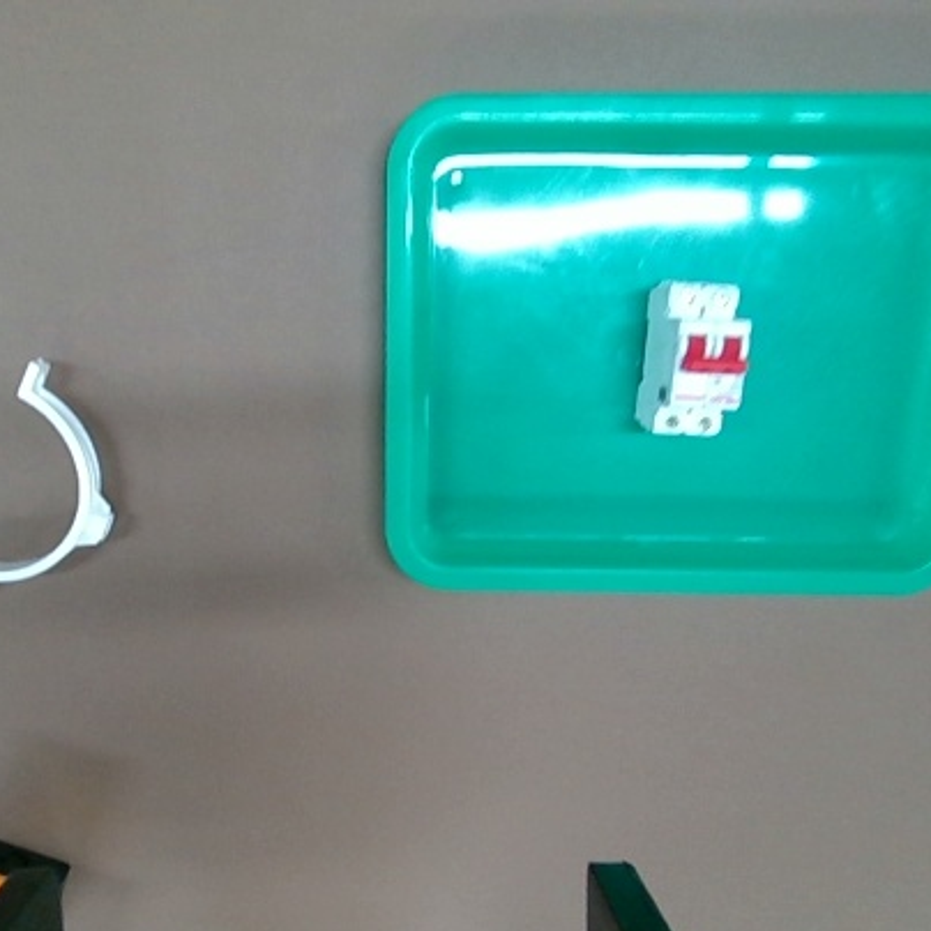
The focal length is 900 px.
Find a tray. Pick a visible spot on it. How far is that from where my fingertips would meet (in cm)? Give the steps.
Where the fingertips would meet: pixel (324, 881), depth ≈ 16.4 cm
Tray: pixel (515, 418), depth ≈ 51.8 cm
Ahead = object depth - fingertip depth = 51.8 - 16.4 = 35.4 cm
Right of the fingertips ≈ 8.7 cm
Down from the fingertips ≈ -14.0 cm
Straight-line distance = √(ahead² + right² + down²) = √(35.4² + 8.7² + (-14.0)²) = 39.0 cm
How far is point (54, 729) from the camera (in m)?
0.58
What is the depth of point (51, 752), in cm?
58.9
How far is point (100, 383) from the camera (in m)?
0.52
